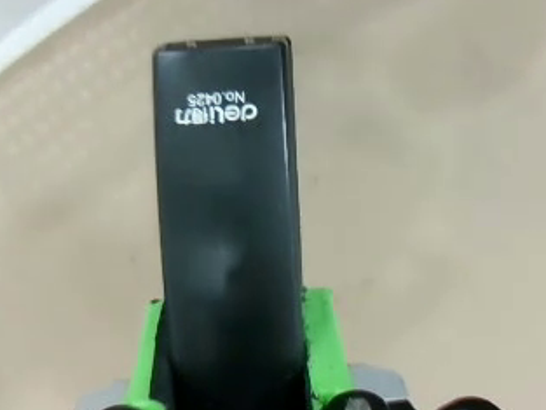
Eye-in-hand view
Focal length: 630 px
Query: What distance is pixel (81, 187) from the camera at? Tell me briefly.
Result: That's 39.3 cm.
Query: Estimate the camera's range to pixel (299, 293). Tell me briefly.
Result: That's 12.9 cm.
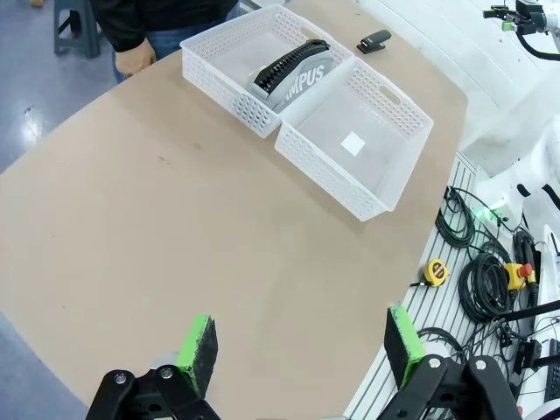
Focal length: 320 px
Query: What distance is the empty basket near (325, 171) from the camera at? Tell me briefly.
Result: That's 46.9 cm.
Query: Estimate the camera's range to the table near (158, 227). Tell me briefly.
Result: That's 39.8 cm.
